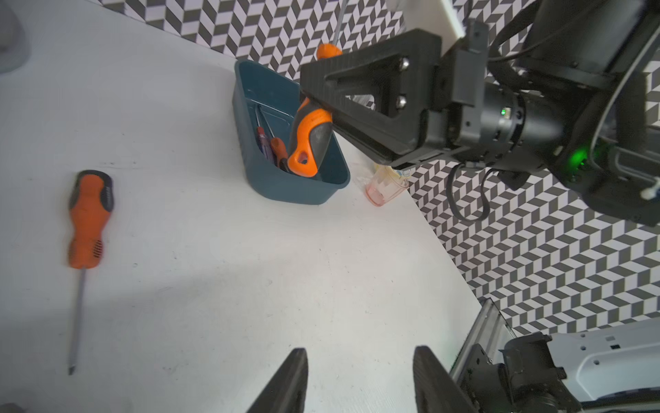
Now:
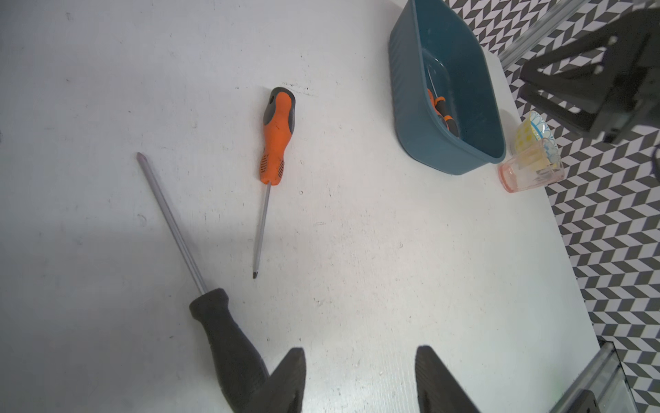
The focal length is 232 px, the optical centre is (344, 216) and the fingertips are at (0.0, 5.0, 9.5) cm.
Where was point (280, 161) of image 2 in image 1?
[95, 242]
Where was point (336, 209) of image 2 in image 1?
[185, 269]
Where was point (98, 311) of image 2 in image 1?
out of view
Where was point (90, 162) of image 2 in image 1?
out of view
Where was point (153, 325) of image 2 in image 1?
out of view
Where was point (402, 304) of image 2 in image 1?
[278, 337]
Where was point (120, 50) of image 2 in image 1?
out of view
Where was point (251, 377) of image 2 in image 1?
out of view
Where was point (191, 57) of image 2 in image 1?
out of view
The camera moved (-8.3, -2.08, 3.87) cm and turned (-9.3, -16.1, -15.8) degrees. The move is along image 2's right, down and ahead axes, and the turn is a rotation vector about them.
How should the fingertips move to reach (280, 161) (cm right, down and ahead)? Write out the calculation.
Same point in image 1: (95, 242)
Lens distortion: small
Corrected for the turn = (95, 242) rotated by (9.3, 16.1, 15.8) degrees = (208, 155)
Disparity in x = 208 - 280 = -72 px
Pixels from centre = 208 - 344 = -136 px
Depth = (focal length × move right - pixels from centre × move ahead) / disparity = (232 × (-8.3) - (-136) × 3.87) / (-72) = (-1925.6 - (-526.32)) / (-72) = -1399.28 / (-72) = 19.4 cm
Right of the camera ≈ -5.4 cm
Down from the camera ≈ -4.3 cm
From the fingertips = (right, down, depth) - fingertips = (-5.4, -4.3, 19.4) - (0.0, 5.0, 9.5) = (-5.4, -9.3, 9.9) cm
Would the fingertips close on that exact spot? no
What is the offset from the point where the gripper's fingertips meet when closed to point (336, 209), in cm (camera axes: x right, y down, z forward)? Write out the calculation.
Same point in image 1: (185, 269)
Lens distortion: small
Corrected for the turn = (185, 269) rotated by (9.3, 16.1, 15.8) degrees = (265, 196)
Disparity in x = 265 - 336 = -71 px
Pixels from centre = 265 - 344 = -79 px
Depth = (focal length × move right - pixels from centre × move ahead) / disparity = (232 × (-8.3) - (-79) × 3.87) / (-71) = (-1925.6 - (-305.73)) / (-71) = -1619.87 / (-71) = 22.8 cm
Right of the camera = (x - centre x) × depth / focal length = (336 - 344) × 22.8 / 232 = -0.8 cm
Down from the camera = (y - centre y) × depth / focal length = (209 - 216) × 22.8 / 232 = -0.7 cm
From the fingertips = (right, down, depth) - fingertips = (-0.8, -0.7, 22.8) - (0.0, 5.0, 9.5) = (-0.8, -5.7, 13.3) cm
Would the fingertips close on that exact spot? no
